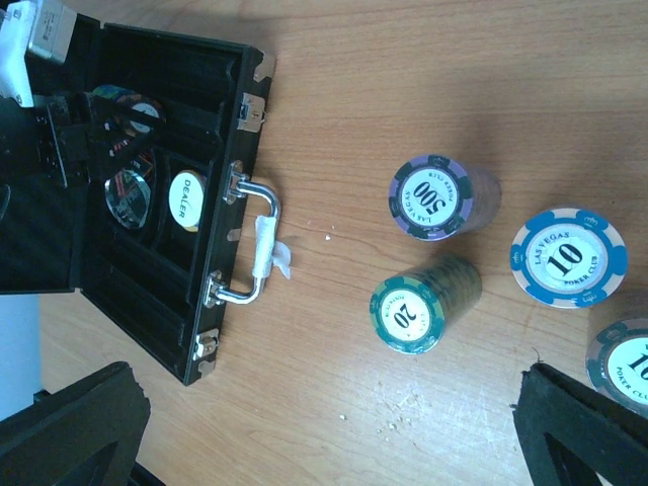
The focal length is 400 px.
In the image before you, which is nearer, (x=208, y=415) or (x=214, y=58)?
(x=214, y=58)

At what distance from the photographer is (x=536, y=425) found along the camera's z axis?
8.4 centimetres

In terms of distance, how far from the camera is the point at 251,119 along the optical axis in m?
0.29

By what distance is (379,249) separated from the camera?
0.28m

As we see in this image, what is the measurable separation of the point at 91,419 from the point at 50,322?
0.65 meters

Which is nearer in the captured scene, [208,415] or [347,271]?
[347,271]

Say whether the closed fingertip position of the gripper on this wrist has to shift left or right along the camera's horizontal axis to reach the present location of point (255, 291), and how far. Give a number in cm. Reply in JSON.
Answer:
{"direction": "left", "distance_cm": 5.8}

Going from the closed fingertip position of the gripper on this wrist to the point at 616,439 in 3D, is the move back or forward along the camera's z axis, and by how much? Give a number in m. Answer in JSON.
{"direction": "back", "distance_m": 0.034}

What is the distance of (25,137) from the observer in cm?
28.1

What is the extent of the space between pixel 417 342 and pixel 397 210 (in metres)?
0.07

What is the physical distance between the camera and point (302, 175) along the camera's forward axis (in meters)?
0.31

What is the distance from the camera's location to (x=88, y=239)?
442 millimetres

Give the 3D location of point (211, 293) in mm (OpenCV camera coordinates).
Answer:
(-95, 43, 333)

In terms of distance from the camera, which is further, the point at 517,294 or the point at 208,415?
the point at 208,415

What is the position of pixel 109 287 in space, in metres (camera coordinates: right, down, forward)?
(-0.240, 0.050, 0.440)

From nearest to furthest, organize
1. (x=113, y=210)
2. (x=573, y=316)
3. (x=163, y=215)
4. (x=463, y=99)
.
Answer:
1. (x=573, y=316)
2. (x=463, y=99)
3. (x=163, y=215)
4. (x=113, y=210)

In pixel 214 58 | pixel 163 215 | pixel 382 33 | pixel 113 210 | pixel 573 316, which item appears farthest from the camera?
pixel 113 210

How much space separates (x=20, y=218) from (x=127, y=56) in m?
0.20

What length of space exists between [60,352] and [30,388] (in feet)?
0.51

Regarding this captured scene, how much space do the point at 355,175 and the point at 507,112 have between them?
10.3cm

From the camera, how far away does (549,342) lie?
222mm

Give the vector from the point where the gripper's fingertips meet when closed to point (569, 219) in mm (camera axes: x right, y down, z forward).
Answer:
(94, -43, 58)

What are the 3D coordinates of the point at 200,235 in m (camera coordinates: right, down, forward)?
(-0.099, -0.006, 0.318)

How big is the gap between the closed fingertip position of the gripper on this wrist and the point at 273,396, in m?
0.28

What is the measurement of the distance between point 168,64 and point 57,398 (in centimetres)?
36.3

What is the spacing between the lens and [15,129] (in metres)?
0.28

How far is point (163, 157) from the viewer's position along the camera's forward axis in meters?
0.37
